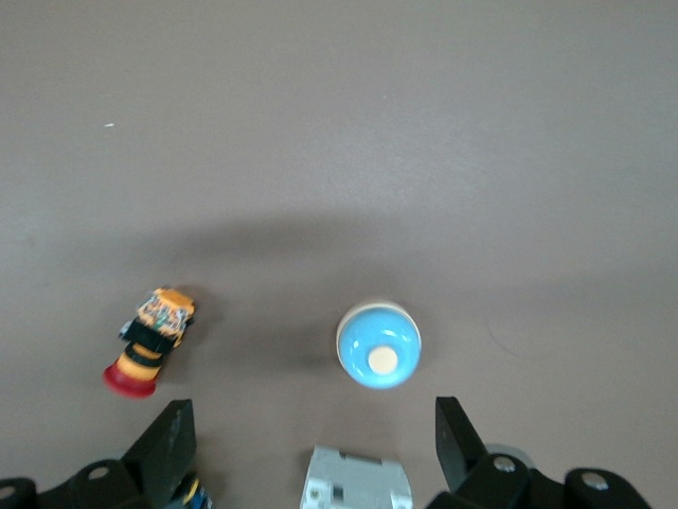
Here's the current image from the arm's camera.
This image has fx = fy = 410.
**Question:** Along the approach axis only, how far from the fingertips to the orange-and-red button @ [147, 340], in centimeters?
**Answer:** Roughly 12.8 cm.

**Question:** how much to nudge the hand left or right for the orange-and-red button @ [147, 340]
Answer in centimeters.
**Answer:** Maybe 12.6 cm to the left.

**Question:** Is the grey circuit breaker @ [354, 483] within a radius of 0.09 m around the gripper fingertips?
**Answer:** no

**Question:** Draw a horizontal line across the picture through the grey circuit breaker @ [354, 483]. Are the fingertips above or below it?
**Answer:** The fingertips appear above the grey circuit breaker @ [354, 483] in the picture.

